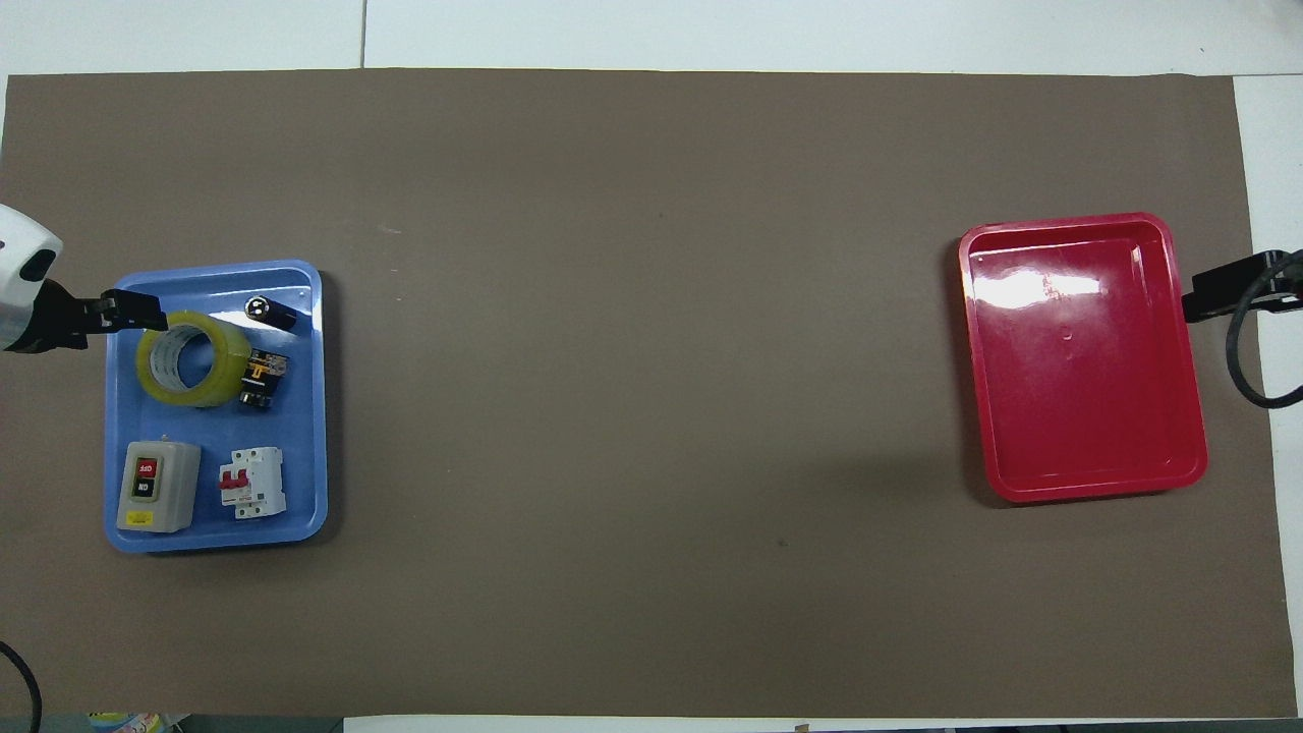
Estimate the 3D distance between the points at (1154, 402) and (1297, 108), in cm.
43.1
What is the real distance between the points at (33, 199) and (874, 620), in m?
1.168
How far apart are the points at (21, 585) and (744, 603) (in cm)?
85.1
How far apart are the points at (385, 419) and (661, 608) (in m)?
0.401
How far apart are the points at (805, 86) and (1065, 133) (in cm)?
33.5
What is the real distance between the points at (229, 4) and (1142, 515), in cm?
132.4
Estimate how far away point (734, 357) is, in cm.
85.7
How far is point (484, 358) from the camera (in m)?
0.856
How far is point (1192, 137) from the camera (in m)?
0.880
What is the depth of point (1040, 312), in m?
0.854
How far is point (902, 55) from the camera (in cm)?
90.5
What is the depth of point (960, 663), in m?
0.816
